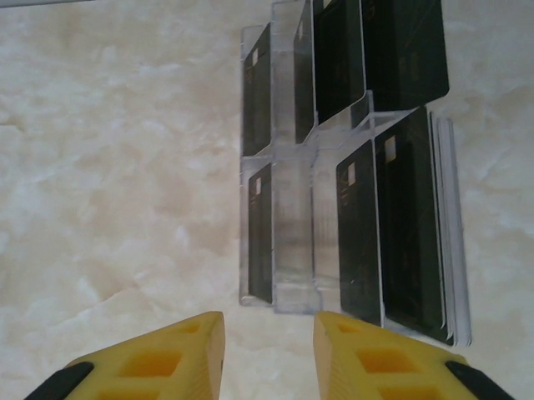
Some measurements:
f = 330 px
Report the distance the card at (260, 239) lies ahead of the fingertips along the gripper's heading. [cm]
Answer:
around 11.4 cm
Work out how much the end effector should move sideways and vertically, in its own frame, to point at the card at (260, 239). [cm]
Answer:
left by 0.4 cm / down by 4.2 cm
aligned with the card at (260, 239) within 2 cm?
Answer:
no
